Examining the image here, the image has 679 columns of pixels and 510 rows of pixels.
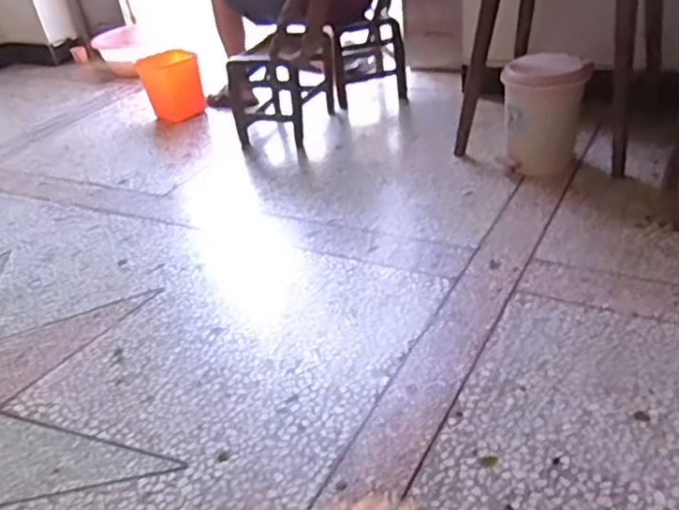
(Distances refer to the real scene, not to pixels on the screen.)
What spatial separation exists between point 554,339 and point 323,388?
512mm

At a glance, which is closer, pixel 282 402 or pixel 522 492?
pixel 522 492

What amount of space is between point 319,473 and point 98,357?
66.0 centimetres

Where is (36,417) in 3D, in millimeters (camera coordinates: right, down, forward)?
(-637, 347, 1333)

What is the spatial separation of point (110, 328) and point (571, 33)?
1.688 m

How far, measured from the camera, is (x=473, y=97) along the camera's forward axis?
2.391 metres

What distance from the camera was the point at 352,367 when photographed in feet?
4.443

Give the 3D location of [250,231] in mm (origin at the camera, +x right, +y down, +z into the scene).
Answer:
(-269, -65, 1965)

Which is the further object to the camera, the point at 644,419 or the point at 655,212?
the point at 655,212

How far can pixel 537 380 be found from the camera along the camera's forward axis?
125.4 centimetres

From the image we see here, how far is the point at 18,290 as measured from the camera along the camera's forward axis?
181.1cm

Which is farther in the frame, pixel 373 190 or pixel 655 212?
pixel 373 190

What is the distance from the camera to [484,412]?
3.931ft

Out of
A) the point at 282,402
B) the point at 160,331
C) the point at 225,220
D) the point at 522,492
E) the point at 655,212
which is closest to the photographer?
the point at 522,492

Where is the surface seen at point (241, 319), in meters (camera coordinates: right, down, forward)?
(-0.239, 0.162, 1.553)

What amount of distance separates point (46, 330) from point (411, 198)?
1.110 meters

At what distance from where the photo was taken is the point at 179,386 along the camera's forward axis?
1.363m

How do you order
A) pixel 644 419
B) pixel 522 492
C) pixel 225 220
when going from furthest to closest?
pixel 225 220
pixel 644 419
pixel 522 492

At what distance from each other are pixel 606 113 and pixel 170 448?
1.712 m

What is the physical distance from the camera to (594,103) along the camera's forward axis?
2.135m

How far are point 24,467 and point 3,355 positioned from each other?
1.381ft

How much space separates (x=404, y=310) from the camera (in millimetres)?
1506

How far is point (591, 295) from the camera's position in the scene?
4.843 ft
